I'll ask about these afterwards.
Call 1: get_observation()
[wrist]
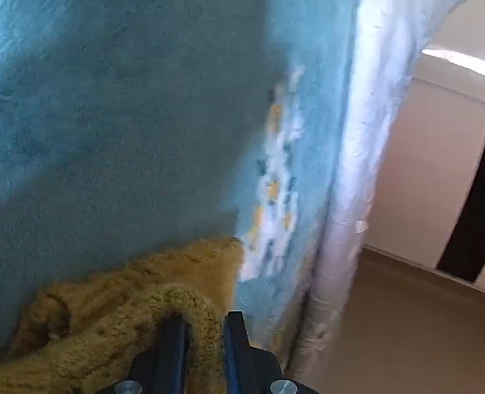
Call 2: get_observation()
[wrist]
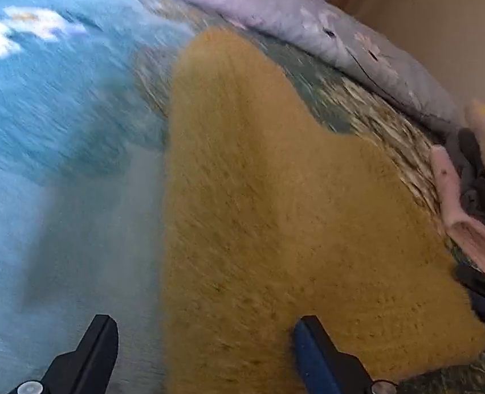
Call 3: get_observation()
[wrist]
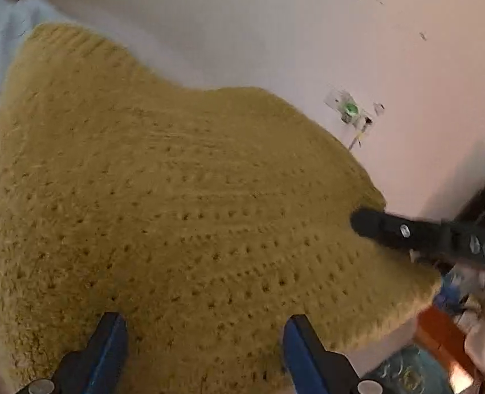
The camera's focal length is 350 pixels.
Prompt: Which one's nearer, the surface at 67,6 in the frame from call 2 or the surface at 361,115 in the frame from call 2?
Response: surface at 67,6 in the frame from call 2

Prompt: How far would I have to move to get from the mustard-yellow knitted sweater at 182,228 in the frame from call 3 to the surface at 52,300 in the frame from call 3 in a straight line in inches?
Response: 2.4

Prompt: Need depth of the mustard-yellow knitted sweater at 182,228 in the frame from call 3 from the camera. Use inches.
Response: 5.7

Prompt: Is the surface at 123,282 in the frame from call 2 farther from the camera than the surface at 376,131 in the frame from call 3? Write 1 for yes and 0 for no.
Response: 0

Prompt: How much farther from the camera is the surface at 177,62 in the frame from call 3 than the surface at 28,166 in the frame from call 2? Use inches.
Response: 67.3

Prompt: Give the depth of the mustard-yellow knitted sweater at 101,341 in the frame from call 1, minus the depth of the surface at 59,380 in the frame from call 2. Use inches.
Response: 1.0

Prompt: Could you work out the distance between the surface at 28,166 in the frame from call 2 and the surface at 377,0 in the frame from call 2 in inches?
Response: 148.9

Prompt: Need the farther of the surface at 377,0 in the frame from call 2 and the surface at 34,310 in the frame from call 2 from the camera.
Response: surface at 377,0 in the frame from call 2

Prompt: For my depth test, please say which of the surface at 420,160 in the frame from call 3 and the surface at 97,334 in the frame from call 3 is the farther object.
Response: surface at 420,160 in the frame from call 3

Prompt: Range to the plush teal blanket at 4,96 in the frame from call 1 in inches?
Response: 2.6

